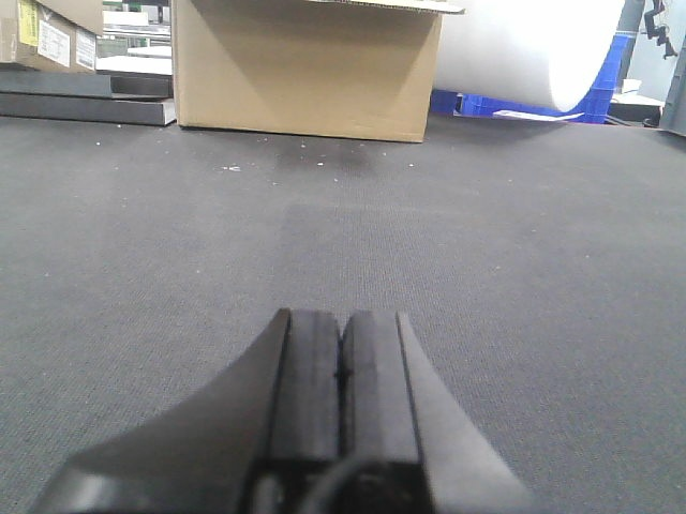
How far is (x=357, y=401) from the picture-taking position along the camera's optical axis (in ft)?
0.275

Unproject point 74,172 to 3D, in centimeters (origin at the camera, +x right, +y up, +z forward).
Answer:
(-31.1, 7.5, 64.9)

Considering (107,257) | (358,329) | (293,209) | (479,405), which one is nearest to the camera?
(358,329)

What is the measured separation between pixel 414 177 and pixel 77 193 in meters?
0.429

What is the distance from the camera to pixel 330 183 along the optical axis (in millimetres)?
690

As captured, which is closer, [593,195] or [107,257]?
[107,257]

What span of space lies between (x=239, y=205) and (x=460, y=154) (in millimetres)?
456

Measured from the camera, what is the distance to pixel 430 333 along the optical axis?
377mm

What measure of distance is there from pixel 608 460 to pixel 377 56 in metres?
0.746

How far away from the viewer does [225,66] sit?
2.844 ft

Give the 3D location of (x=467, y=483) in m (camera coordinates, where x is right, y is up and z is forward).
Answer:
(0.016, -0.029, 0.063)

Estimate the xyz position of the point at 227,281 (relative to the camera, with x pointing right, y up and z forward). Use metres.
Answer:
(-0.082, -0.038, 0.424)

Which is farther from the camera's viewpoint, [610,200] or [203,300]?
[610,200]

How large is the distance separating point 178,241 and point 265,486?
17.40 inches

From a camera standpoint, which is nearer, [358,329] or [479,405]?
[358,329]

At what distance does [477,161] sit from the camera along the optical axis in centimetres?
85.7

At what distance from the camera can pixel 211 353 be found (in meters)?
0.334

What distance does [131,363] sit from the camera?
0.319 m

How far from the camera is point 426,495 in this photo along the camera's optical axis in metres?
0.063

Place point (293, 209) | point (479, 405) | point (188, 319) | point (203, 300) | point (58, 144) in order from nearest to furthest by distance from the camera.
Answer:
point (479, 405), point (188, 319), point (203, 300), point (293, 209), point (58, 144)

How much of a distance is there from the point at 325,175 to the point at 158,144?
272 mm

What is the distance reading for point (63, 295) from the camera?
38.7cm

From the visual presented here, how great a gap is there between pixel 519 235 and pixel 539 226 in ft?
0.151
